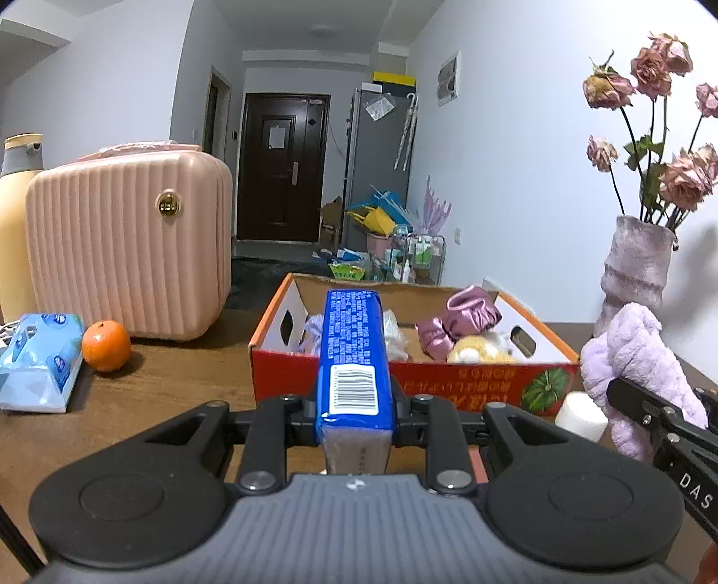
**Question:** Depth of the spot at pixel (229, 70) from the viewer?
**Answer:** 118.6 in

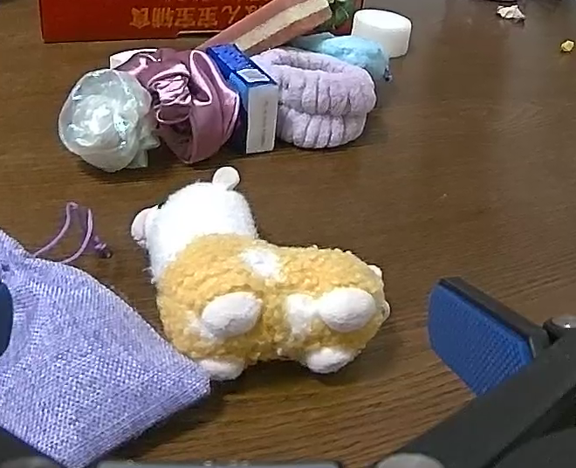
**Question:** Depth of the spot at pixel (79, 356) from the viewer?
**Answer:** 9.8 in

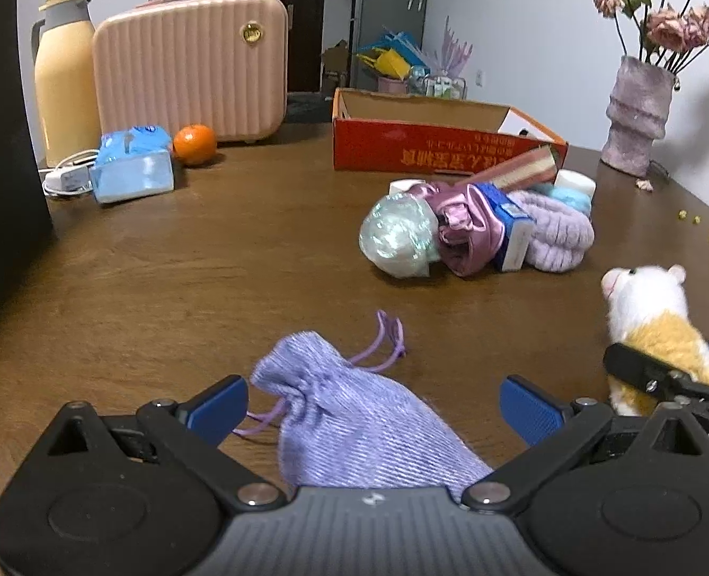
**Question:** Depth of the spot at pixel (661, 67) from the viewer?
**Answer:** 19.5 in

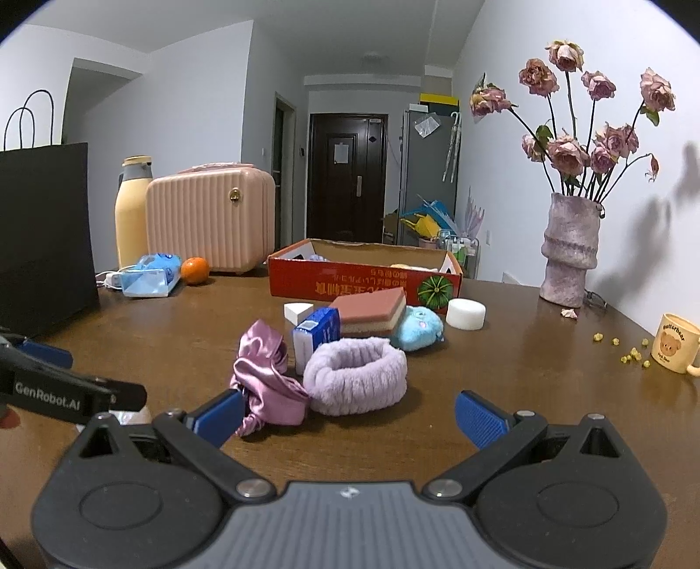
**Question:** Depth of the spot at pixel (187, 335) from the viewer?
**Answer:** 16.1 in

